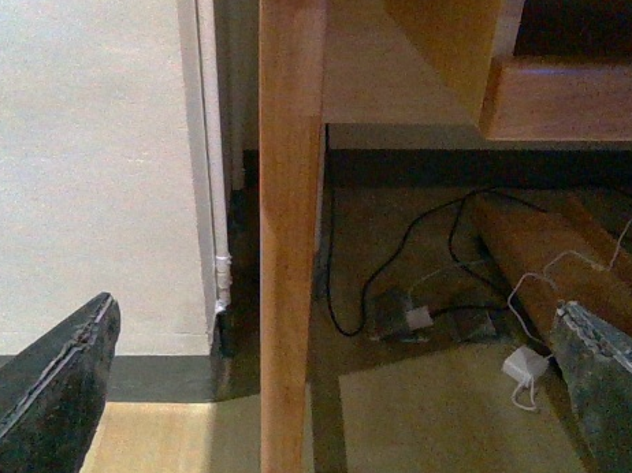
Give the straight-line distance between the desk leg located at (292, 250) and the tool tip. About 28.4 centimeters.
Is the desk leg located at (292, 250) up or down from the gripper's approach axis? Down.
